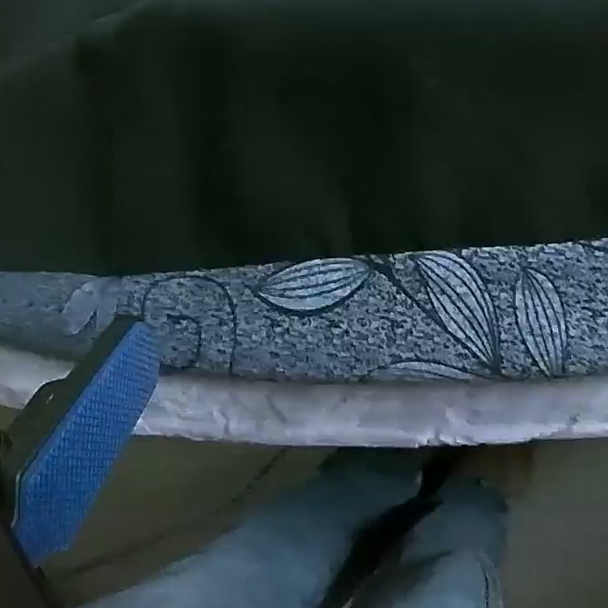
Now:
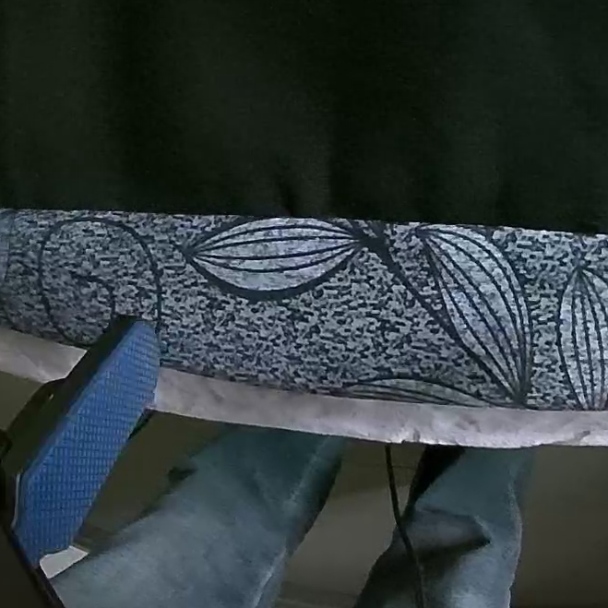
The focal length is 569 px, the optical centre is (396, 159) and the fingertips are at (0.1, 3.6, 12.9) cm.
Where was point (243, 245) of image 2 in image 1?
[293, 280]
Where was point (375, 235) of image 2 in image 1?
[382, 262]
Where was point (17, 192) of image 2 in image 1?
[121, 263]
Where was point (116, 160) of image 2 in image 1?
[198, 232]
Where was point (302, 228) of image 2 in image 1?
[333, 264]
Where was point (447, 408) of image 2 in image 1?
[446, 387]
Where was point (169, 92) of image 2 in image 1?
[237, 180]
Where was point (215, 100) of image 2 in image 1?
[269, 182]
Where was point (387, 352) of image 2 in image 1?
[397, 343]
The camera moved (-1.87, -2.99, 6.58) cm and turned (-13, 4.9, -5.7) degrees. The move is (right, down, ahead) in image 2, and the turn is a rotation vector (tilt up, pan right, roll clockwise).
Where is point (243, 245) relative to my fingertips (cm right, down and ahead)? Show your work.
In image 1: (293, 280)
Lens distortion: small
With the camera's turn undone = (293, 280) rotated by (13, -4.9, 5.7) degrees = (239, 137)
Parallax in y = 137 - 245 = -108 px
Pixels from centre = 137 - 159 = -22 px
Depth = (focal length × move down - pixels from centre × move ahead) / parallax = (569 × (-2.99) - (-22) × 6.58) / (-108) = (-1701.31 - (-144.76)) / (-108) = -1556.55 / (-108) = 14.4 cm
Right of the camera ≈ -4.0 cm
Down from the camera ≈ 2.3 cm
Offset = (right, down, depth) - fingertips = (-4.0, 2.3, 14.4) - (0.1, 3.6, 12.9) = (-4.1, -1.3, 1.5) cm
Would the fingertips close on that exact spot? no
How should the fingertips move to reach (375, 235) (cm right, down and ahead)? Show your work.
In image 1: (382, 262)
Lens distortion: small
With the camera's turn undone = (382, 262) rotated by (13, -4.9, 5.7) degrees = (330, 128)
Parallax in y = 128 - 235 = -107 px
Pixels from centre = 128 - 159 = -31 px
Depth = (focal length × move down - pixels from centre × move ahead) / parallax = (569 × (-2.99) - (-31) × 6.58) / (-107) = (-1701.31 - (-203.98)) / (-107) = -1497.33 / (-107) = 14.0 cm
Right of the camera = (x - centre x) × depth / focal length = (375 - 396) × 14.0 / 569 = -0.5 cm
Down from the camera = (y - centre y) × depth / focal length = (235 - 159) × 14.0 / 569 = 1.9 cm
Offset = (right, down, depth) - fingertips = (-0.5, 1.9, 14.0) - (0.1, 3.6, 12.9) = (-0.6, -1.7, 1.1) cm
Would the fingertips close on that exact spot? maybe
